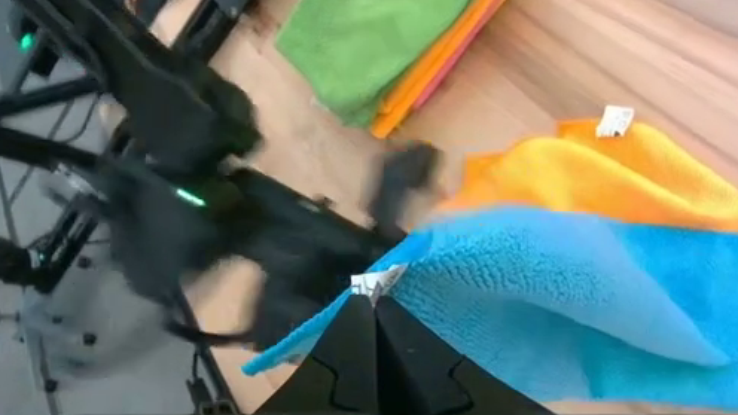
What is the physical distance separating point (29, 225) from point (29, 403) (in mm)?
1015

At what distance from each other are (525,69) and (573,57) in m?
0.039

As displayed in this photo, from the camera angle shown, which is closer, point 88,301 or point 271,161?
point 271,161

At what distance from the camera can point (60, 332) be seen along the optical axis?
215.6 centimetres

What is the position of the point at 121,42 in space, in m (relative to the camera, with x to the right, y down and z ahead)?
(-0.162, -0.108, 0.308)

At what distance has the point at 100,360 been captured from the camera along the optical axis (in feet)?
6.605

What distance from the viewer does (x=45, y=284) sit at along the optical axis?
781mm

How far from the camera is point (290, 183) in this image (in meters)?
0.567

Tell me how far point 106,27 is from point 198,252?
0.168 meters

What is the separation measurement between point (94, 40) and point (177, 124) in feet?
0.253

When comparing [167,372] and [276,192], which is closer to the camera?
[276,192]

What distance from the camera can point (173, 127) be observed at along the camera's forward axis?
1.028ft

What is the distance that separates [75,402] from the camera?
2044 millimetres

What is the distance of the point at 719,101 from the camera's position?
1.214 feet

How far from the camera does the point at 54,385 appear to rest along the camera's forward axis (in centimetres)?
216.6

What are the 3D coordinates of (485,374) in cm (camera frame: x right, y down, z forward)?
(1.7, 2.4, 7.0)

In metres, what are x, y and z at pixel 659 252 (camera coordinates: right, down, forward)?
(0.194, 0.030, 0.335)

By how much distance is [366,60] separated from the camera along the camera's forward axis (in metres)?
0.449

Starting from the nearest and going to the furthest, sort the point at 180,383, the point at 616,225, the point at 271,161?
the point at 616,225, the point at 271,161, the point at 180,383

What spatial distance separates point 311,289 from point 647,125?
11.35 inches

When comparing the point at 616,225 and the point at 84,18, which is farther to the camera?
the point at 616,225

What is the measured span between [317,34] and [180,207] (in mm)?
283

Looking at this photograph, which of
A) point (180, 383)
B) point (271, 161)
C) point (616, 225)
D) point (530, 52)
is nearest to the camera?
point (616, 225)
